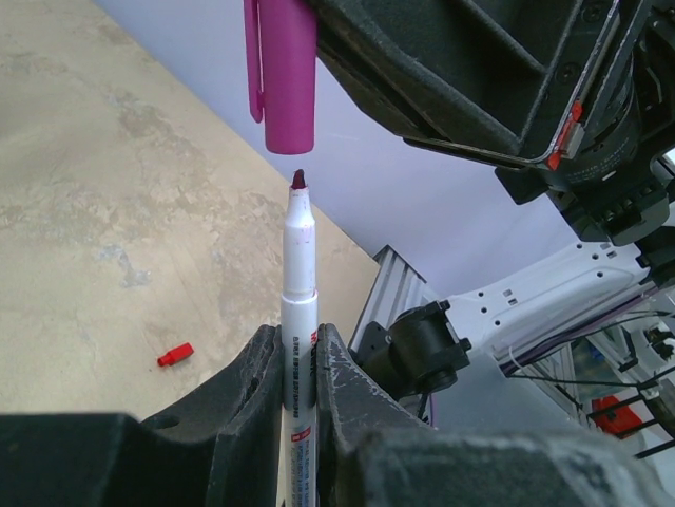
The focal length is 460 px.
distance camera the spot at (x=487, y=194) ~71.9 cm
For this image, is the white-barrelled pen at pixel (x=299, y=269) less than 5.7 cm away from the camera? No
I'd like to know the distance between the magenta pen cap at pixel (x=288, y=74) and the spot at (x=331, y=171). ~67.5 cm
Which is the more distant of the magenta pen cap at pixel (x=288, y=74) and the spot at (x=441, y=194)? The spot at (x=441, y=194)
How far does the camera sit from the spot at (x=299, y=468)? ~13.0 cm
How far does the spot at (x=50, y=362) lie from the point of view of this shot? ~35.7 cm
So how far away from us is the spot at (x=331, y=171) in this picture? ~76.2 cm
